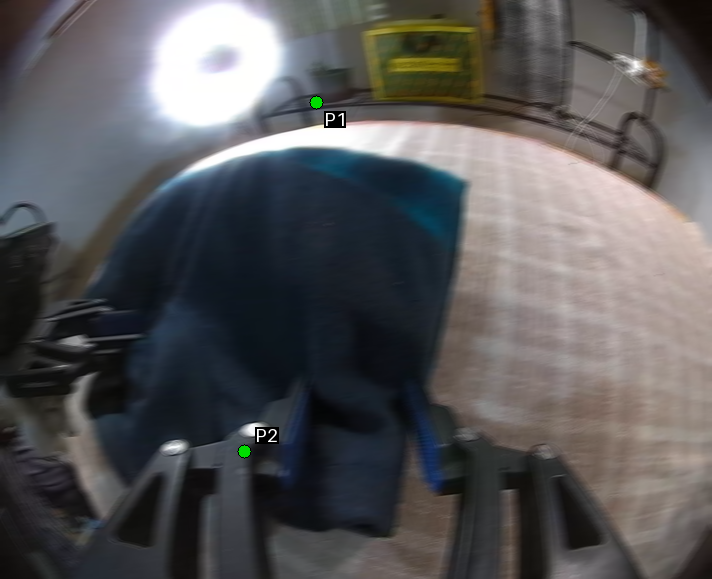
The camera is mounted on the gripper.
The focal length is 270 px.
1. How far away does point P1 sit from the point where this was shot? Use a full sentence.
From the viewpoint of this photo, point P1 is 88.6cm away.
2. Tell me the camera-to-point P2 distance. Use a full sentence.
In this image, the depth of point P2 is roughly 6.6cm.
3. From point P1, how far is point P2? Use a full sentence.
distance from point P1 to point P2 is roughly 121.8cm
